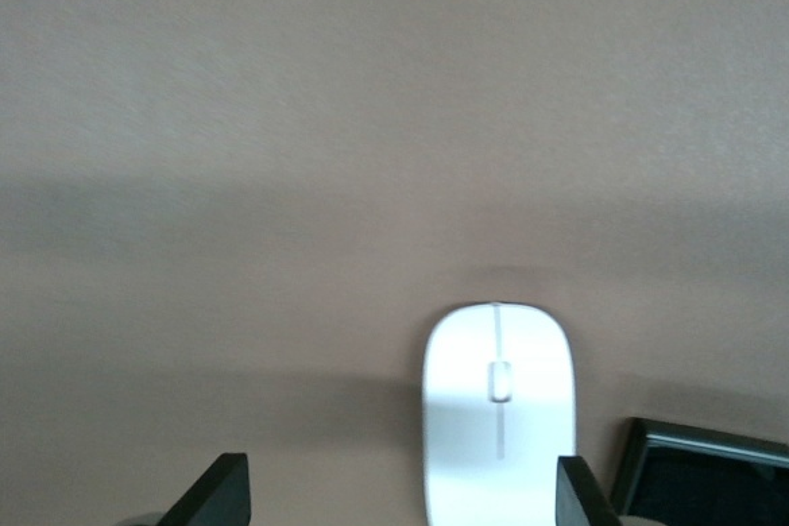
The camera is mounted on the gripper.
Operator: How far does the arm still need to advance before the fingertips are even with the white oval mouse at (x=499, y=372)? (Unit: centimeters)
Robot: 3.4 centimeters.
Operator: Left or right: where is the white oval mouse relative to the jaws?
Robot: Right.
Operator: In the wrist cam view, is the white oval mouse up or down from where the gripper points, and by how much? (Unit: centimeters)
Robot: 2.9 centimeters up.
